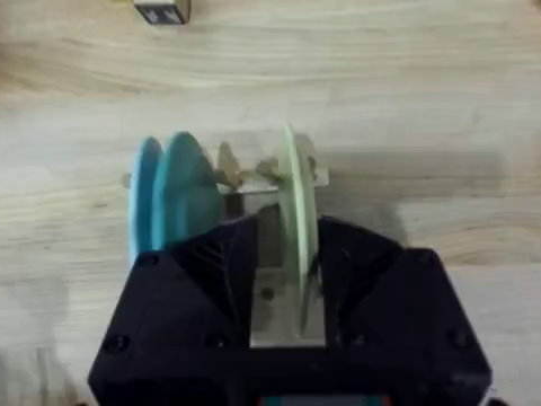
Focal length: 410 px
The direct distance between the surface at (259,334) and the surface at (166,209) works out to 0.138 metres.
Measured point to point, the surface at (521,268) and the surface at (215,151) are 0.226 metres apart.
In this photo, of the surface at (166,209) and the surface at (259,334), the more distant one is the surface at (259,334).
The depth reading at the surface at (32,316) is 0.308 metres.
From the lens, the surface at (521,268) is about 0.275 metres away.
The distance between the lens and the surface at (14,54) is 0.322 metres.
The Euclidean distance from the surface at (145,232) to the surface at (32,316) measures 0.178 metres.
